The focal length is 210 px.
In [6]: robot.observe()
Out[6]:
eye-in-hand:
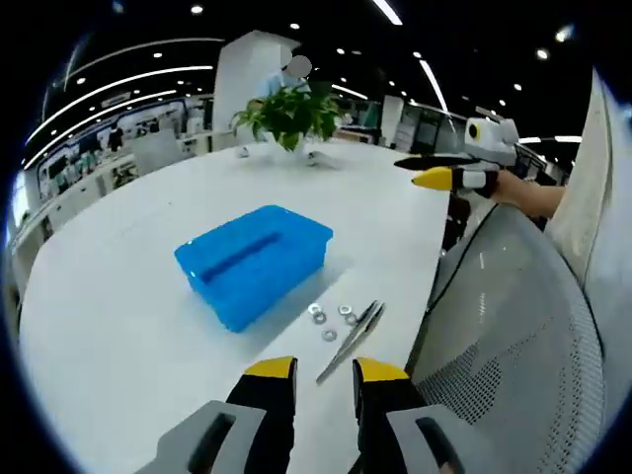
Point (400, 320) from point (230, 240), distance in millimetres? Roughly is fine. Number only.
244
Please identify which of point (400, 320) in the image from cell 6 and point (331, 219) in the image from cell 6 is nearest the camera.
point (400, 320) in the image from cell 6
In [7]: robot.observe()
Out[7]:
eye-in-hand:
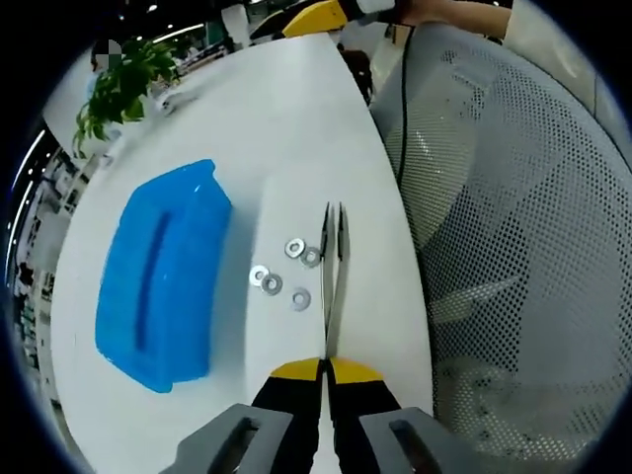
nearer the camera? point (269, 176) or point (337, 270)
point (337, 270)
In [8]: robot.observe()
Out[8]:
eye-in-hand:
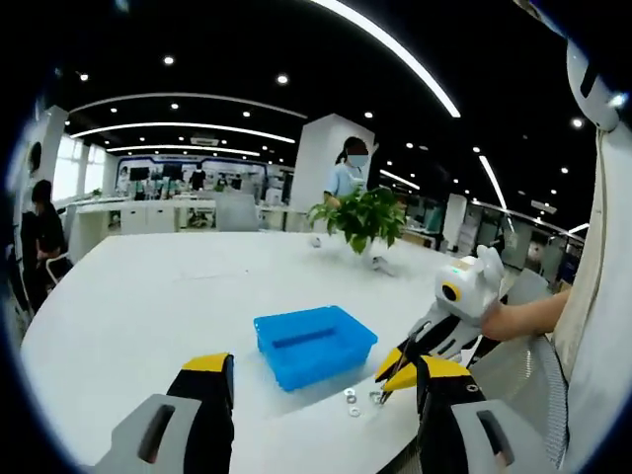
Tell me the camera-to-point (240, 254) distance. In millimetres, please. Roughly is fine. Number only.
749
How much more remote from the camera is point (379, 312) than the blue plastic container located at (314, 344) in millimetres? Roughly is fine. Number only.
159
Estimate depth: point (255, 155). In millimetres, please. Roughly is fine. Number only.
4688
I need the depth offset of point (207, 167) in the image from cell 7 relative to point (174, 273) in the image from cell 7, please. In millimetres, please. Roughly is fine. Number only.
31
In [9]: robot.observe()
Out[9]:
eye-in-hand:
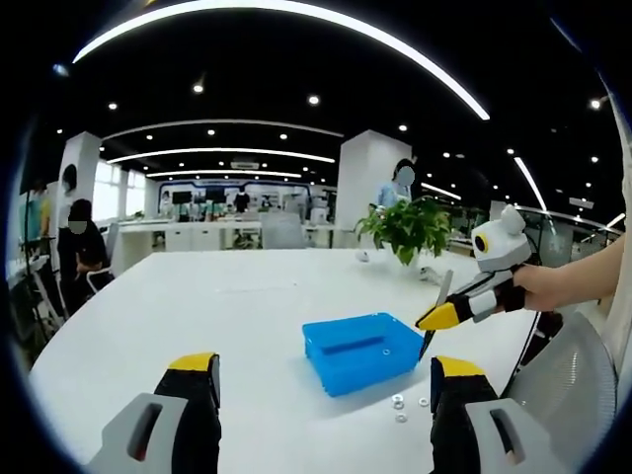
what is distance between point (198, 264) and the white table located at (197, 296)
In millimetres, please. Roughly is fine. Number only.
352
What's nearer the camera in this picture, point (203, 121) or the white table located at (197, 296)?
white table located at (197, 296)
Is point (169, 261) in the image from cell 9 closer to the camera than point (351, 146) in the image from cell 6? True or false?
true
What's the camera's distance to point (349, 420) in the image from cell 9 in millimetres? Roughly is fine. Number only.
193
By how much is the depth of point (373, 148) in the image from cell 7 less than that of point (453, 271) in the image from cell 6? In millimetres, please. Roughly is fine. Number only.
99
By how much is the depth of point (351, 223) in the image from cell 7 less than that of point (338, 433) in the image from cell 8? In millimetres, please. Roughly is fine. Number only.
26
